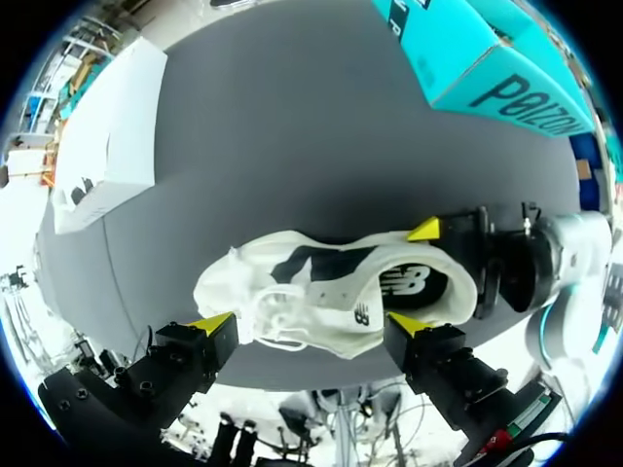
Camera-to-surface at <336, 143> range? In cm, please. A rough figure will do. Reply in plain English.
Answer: The camera is 22 centimetres from the surface at <336, 143>.
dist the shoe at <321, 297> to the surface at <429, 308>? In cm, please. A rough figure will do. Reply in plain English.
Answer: Roughly 11 centimetres in a straight line.
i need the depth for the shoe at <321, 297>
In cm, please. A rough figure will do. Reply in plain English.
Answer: Roughly 15 centimetres from the viewpoint.
